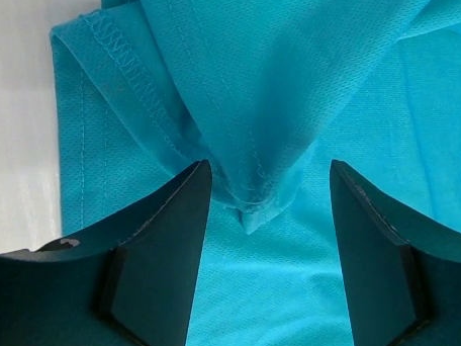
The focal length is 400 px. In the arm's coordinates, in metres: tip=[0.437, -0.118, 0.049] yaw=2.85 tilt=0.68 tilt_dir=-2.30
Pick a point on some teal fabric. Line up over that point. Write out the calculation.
Teal fabric: at (399, 31)
Spot straight below the gripper: (251, 148)
Offset right in the image ~ 0.059 m
Offset up in the image ~ 0.049 m
Image right, in the arm's axes = (cos(yaw), sin(yaw)) = (cos(2.85), sin(2.85)) = (-0.958, 0.287)
Image up, in the arm's axes = (-sin(yaw), cos(yaw)) = (-0.287, -0.958)
Move = offset right * image right + offset up * image up = 0.059 * (-0.958, 0.287) + 0.049 * (-0.287, -0.958) = (-0.071, -0.030) m
Goal = tip + move = (0.437, -0.118) + (-0.071, -0.030) = (0.366, -0.148) m
Length of the move = sqrt((-0.071)**2 + (-0.030)**2) = 0.077 m
Lined up before moving (within 0.02 m)? 0.077 >= 0.02, so no
